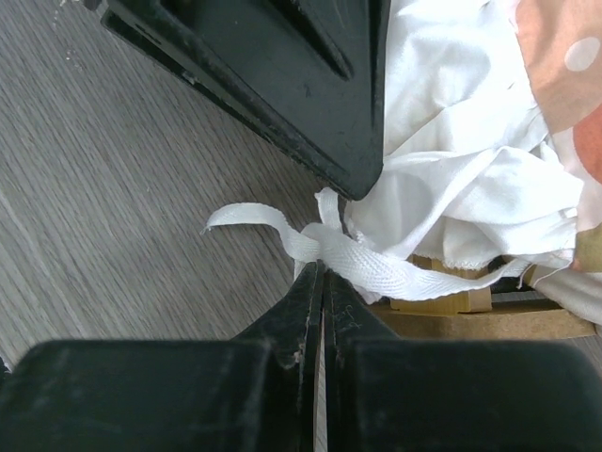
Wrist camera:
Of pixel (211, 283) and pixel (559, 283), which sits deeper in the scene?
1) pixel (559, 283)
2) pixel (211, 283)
2) pixel (211, 283)
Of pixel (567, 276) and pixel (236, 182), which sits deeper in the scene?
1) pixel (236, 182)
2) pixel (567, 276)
1) pixel (236, 182)
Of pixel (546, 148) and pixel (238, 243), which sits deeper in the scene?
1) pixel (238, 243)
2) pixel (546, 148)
1) pixel (238, 243)
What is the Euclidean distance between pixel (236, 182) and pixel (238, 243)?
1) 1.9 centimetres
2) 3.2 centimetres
2) 3.2 centimetres
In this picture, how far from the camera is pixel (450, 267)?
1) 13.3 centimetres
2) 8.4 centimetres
1) 13.3 centimetres
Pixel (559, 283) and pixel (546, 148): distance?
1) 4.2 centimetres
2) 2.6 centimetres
1) 4.2 centimetres
